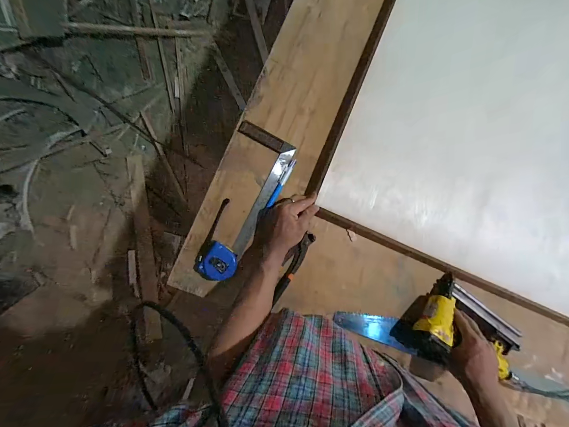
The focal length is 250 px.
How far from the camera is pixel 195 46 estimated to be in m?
1.338

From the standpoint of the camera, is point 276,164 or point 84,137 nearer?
point 276,164

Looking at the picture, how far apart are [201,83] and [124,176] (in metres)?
0.622

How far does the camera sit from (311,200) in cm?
52.5

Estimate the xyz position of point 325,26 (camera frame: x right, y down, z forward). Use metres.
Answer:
(0.099, -0.451, 0.611)

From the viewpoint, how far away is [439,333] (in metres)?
0.504

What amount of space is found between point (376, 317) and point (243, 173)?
436 millimetres

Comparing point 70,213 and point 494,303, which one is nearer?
point 494,303

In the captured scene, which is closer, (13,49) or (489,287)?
(489,287)

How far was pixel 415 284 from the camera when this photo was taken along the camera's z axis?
585 millimetres

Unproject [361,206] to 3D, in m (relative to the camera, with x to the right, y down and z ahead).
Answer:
(0.163, -0.014, 0.535)

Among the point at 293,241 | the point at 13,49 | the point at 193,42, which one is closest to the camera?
the point at 293,241

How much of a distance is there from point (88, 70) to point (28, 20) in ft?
0.826

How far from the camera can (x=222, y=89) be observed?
139.5 centimetres

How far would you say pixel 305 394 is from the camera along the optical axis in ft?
0.841

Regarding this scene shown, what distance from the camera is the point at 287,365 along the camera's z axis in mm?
292

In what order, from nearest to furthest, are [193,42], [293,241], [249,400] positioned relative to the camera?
[249,400] → [293,241] → [193,42]

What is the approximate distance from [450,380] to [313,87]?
717 mm

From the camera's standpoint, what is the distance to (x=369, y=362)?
33.7 centimetres

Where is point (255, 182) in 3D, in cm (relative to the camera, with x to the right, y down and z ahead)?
(-6.2, -6.7, 55.2)

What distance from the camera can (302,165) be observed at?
0.572 metres

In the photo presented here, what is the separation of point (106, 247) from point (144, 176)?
0.381 metres

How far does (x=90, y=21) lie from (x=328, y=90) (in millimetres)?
1314
